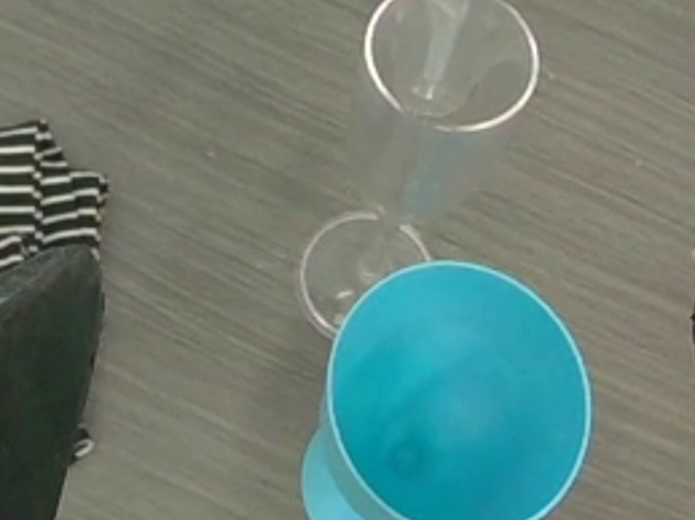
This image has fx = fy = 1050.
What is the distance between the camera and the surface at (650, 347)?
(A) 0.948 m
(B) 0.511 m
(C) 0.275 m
B
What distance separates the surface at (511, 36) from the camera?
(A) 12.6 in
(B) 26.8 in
A
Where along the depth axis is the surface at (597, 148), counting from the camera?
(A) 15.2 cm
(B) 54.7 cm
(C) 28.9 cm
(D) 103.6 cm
B
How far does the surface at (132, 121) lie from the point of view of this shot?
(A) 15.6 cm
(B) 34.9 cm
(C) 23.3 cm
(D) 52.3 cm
D
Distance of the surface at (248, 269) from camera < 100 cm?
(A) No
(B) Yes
B
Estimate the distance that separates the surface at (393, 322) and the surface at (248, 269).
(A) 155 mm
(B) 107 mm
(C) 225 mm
A
